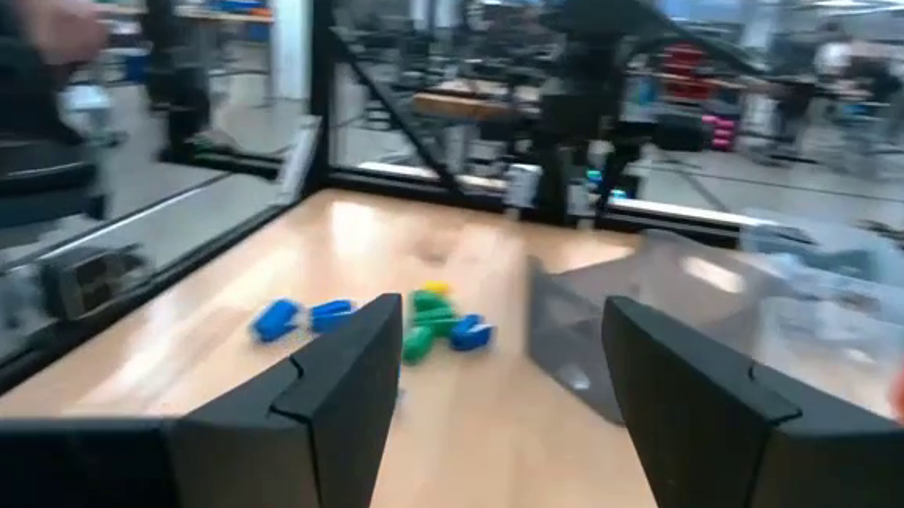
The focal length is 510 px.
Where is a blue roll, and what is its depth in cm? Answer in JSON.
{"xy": [273, 325], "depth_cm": 40.3}
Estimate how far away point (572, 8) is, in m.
0.353
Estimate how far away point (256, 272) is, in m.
0.511
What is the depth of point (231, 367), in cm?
37.0
